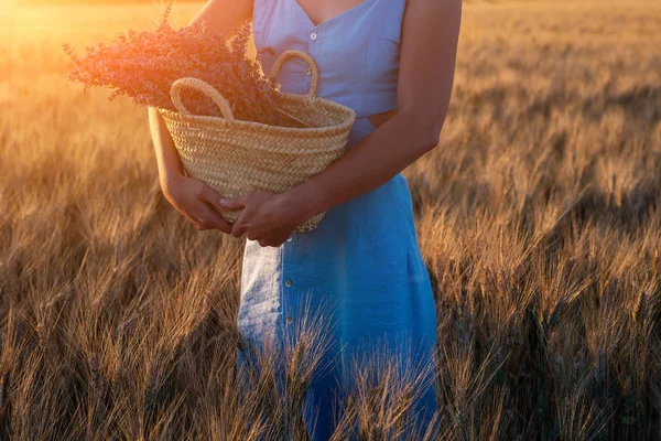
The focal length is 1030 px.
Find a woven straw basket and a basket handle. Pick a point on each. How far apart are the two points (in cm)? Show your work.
Woven straw basket: pixel (258, 141), depth ≈ 173.7 cm
Basket handle: pixel (199, 88), depth ≈ 168.6 cm
Offset in the image plane ≈ 12.4 cm
Depth offset = 173.7 − 168.6 = 5.1 cm
Total distance = √(offset in the image plane² + depth offset²) = √(12.4² + 5.1²) = 13.4 cm
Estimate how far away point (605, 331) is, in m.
2.21
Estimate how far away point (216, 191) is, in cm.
184.1
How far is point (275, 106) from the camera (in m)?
1.86
